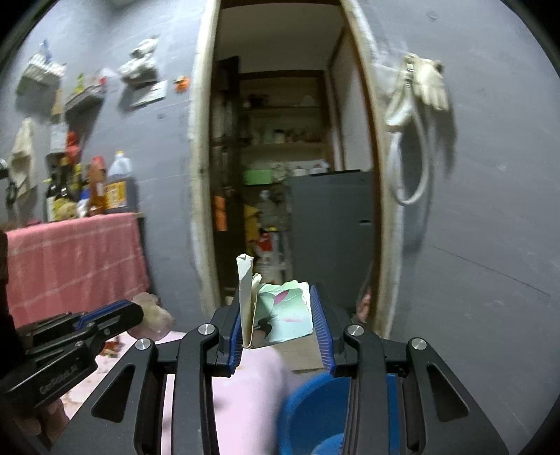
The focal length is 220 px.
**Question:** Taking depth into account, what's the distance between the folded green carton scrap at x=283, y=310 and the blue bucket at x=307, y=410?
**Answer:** 35.1 cm or so.

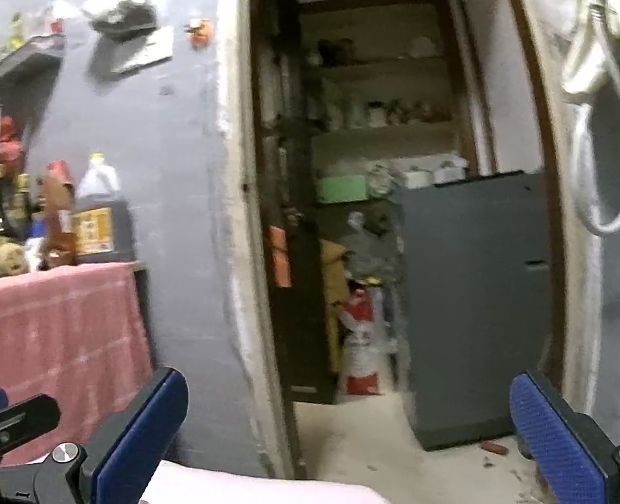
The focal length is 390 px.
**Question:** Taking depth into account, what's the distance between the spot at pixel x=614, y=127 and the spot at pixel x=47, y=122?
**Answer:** 139.0 cm or so.

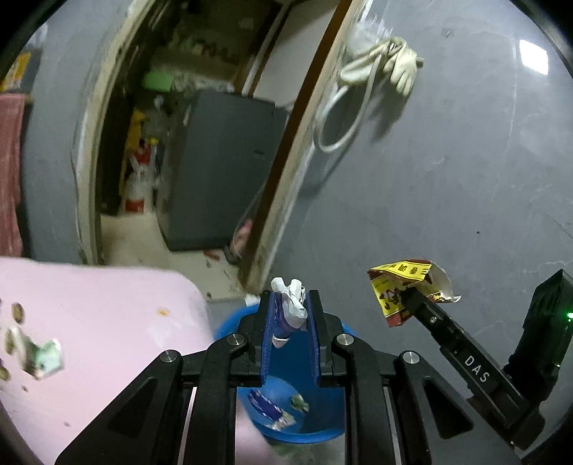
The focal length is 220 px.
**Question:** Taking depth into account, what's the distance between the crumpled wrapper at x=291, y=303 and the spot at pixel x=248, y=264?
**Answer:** 91.6 cm or so.

